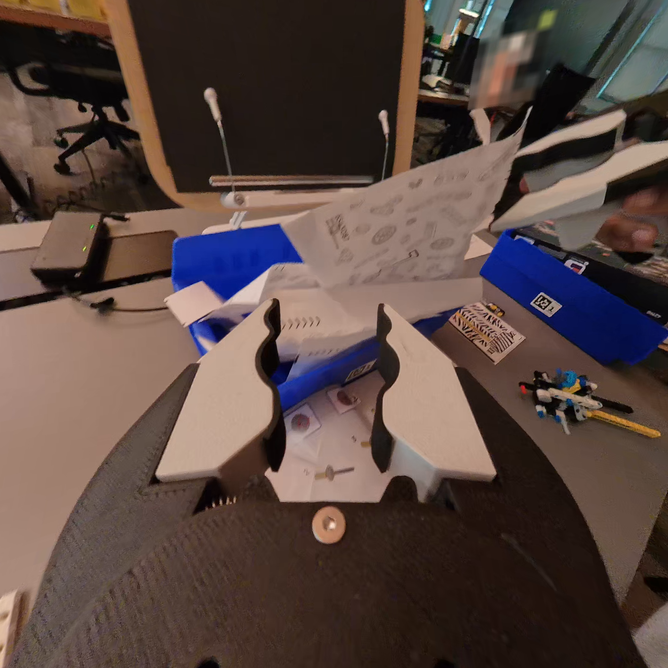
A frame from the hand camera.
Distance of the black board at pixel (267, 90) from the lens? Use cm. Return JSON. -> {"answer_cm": 28.8}
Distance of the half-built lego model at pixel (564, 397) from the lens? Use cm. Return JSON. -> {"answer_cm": 36.4}
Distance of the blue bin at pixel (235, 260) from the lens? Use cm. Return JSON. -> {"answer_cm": 35.7}
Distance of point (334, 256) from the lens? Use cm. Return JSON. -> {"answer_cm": 20.4}
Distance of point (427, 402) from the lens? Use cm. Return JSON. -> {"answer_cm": 8.0}
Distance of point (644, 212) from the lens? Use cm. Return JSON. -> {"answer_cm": 19.4}
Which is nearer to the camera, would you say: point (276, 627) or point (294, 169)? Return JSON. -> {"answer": "point (276, 627)"}
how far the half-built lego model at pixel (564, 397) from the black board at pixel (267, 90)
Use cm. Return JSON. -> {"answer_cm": 50.2}
